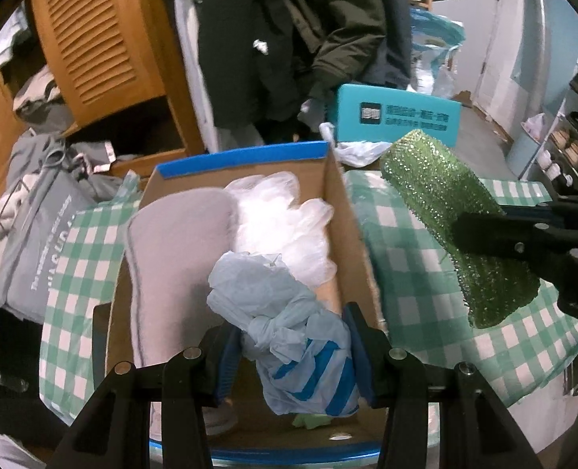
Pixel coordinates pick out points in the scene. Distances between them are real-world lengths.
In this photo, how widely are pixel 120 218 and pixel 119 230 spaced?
0.03 metres

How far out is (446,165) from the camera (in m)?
0.10

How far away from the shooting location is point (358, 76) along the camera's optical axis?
476mm

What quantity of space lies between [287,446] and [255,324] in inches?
5.19

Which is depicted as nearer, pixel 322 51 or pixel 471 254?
pixel 471 254

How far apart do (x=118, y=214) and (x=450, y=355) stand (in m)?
0.57

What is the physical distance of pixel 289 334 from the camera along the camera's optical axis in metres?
0.09

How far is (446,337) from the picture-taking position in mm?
237

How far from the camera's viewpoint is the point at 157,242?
0.18m

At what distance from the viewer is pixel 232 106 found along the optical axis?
0.49 metres

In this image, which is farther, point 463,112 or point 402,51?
point 463,112

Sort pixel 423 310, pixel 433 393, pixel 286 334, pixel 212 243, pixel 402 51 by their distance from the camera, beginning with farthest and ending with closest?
pixel 402 51, pixel 423 310, pixel 212 243, pixel 286 334, pixel 433 393

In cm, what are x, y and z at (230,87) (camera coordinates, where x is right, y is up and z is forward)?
(-13.2, 33.1, 46.4)

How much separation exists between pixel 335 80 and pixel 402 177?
1.429 ft

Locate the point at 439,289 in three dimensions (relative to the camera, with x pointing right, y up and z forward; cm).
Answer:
(20.0, -7.2, 27.5)

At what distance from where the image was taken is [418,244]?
311 millimetres

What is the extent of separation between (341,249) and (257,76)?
467 mm

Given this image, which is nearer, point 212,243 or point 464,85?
point 212,243

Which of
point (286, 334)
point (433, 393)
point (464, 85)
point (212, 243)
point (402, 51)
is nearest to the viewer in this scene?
point (433, 393)

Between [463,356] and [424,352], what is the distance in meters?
0.07

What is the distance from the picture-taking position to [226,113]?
0.51 m

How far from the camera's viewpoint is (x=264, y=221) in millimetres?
208

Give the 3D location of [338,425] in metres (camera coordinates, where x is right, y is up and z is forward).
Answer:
(0.050, -0.195, 0.188)
